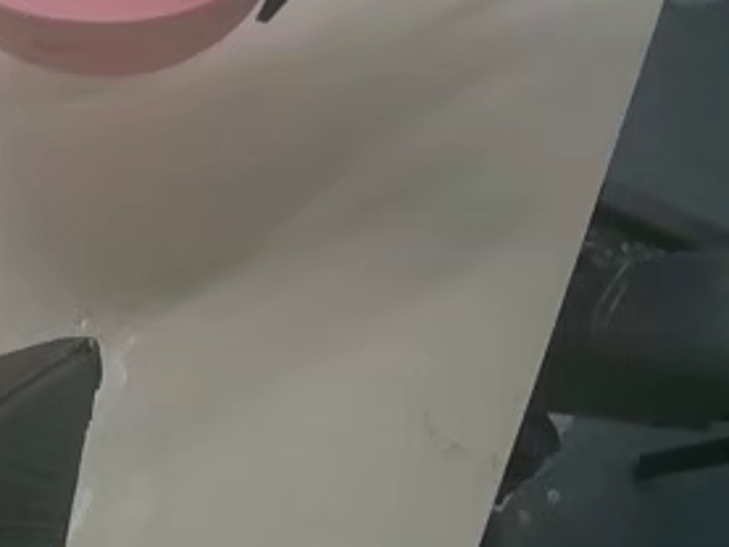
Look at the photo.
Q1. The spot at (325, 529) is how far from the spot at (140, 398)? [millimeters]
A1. About 75 mm apart.

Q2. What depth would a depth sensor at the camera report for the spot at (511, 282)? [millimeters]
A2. Roughly 382 mm from the viewpoint.

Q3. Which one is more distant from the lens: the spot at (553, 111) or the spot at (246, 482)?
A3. The farther one is the spot at (553, 111).

